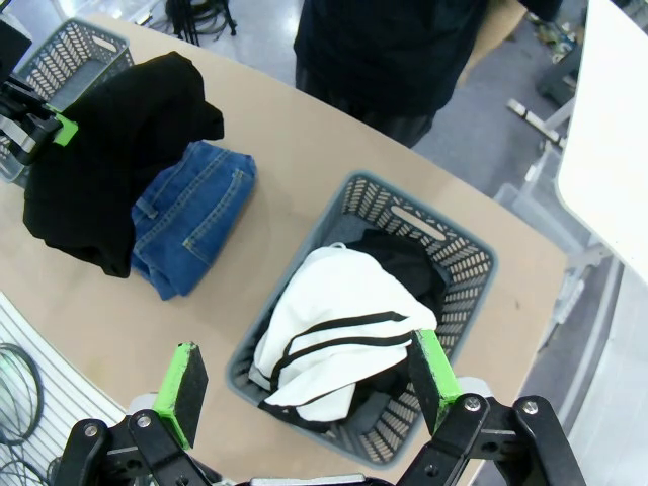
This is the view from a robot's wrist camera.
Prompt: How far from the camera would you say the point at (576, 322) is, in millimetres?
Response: 1473 millimetres or so.

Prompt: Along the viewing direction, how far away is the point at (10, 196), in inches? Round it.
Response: Approximately 20 inches.

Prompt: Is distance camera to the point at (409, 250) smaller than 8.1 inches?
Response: No

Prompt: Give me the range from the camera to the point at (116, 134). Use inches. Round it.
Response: Estimated at 11 inches.

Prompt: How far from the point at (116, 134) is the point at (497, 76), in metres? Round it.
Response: 2.09 metres or so.

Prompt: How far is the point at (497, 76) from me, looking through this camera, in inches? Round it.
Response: Close to 69 inches.

